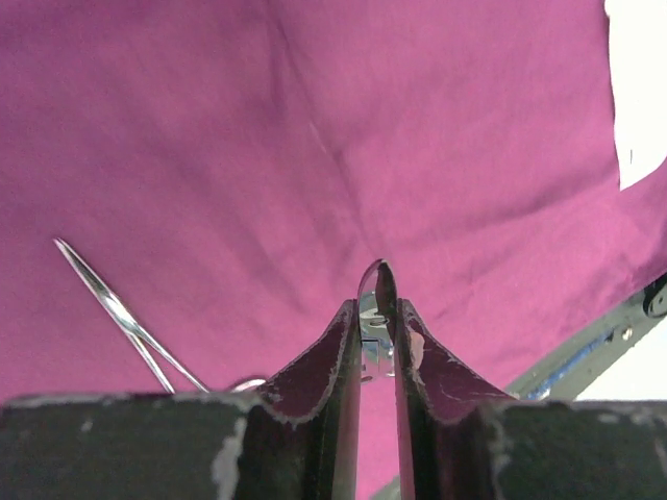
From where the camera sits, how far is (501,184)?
23.7 centimetres

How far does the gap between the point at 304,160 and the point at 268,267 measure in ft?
0.160

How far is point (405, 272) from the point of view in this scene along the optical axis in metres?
0.234

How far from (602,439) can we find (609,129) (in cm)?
28.3

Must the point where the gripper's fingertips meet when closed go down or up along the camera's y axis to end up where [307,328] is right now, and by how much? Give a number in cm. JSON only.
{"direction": "down", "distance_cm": 1.9}

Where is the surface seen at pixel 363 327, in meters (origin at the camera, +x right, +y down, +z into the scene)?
(0.009, 0.022, 0.130)

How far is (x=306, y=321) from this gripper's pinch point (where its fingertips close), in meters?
0.079

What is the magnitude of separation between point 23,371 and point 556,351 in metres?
0.329

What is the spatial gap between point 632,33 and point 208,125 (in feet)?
0.745

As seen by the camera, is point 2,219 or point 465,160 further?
point 465,160

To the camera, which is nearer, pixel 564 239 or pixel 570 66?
pixel 570 66

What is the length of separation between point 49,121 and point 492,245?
8.31 inches

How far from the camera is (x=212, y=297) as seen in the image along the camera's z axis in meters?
0.196

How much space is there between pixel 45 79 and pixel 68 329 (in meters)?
0.088

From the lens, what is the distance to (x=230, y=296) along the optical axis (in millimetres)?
199

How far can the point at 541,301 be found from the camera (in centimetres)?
29.9

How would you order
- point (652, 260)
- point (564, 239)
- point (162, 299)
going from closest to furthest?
1. point (162, 299)
2. point (564, 239)
3. point (652, 260)

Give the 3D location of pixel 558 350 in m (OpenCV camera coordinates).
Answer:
(0.176, 0.079, 0.335)

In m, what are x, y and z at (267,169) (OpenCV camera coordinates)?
(-0.026, -0.032, 0.182)

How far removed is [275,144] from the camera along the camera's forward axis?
0.179m

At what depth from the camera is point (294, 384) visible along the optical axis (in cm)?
8.1

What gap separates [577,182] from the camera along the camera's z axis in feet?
0.860

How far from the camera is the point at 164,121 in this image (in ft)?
0.525

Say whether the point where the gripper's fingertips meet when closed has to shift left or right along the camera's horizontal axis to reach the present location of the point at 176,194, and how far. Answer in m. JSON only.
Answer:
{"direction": "left", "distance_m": 0.072}

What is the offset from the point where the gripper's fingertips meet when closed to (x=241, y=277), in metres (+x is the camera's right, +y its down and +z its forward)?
(-0.053, -0.007, 0.049)

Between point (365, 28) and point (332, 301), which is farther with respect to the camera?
point (332, 301)

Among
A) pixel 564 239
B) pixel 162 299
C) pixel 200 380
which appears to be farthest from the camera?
pixel 564 239
